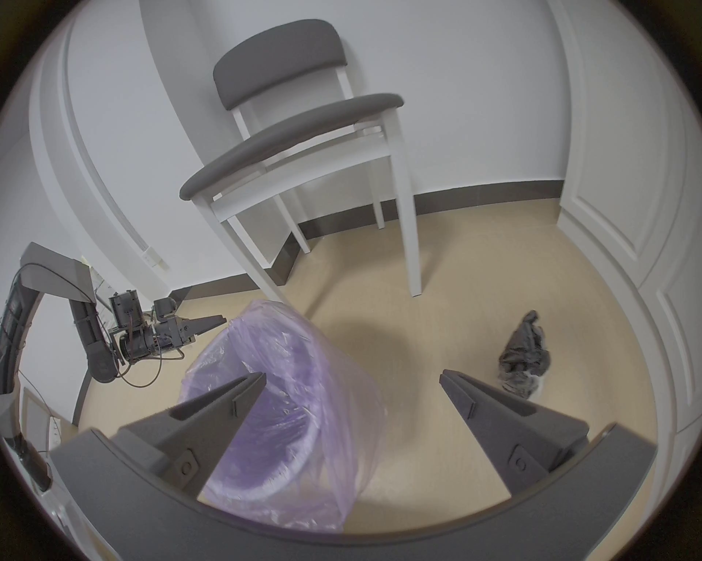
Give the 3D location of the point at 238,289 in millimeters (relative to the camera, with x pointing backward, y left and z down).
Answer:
(-743, 485, 38)

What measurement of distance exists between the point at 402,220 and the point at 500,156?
24.34 inches

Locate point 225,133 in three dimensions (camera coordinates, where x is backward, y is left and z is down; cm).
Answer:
(-43.7, 39.9, -47.0)

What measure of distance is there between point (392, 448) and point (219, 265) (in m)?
0.794

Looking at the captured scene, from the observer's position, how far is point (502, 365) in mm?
234

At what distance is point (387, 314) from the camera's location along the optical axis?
0.481 metres

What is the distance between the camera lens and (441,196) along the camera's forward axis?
0.670 meters

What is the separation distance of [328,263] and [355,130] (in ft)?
1.491

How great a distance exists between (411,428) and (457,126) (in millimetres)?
865

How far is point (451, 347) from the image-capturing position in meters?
0.369

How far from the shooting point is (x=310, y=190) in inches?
27.74

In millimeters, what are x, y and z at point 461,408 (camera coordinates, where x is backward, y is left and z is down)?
(-70, -52, 60)

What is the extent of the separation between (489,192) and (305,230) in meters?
0.815

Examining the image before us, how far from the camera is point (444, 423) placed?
276 mm

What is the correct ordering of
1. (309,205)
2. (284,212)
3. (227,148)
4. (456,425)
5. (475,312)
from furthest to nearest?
(309,205) → (284,212) → (227,148) → (475,312) → (456,425)

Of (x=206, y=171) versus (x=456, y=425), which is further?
(x=456, y=425)

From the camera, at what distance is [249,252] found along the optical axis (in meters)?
0.366

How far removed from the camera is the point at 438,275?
0.510m

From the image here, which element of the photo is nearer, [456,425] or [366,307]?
[456,425]

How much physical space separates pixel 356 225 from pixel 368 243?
14.0 centimetres

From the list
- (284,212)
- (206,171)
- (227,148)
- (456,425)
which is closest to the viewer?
(206,171)

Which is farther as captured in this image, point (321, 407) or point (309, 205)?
point (309, 205)

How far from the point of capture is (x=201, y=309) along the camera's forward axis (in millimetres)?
782
